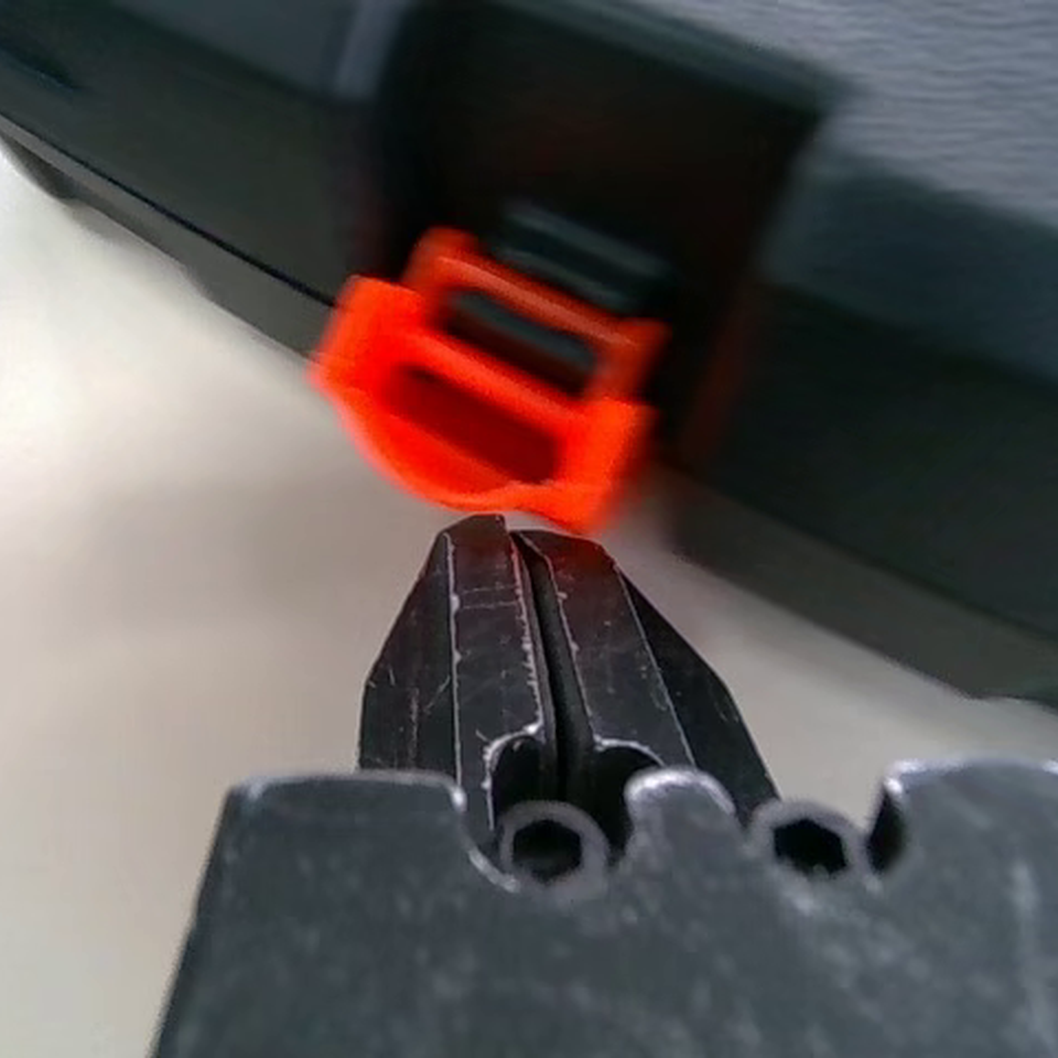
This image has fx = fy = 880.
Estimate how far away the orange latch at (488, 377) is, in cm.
8.4
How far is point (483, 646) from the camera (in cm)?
7.1
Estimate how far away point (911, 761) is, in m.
0.102
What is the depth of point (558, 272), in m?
0.083
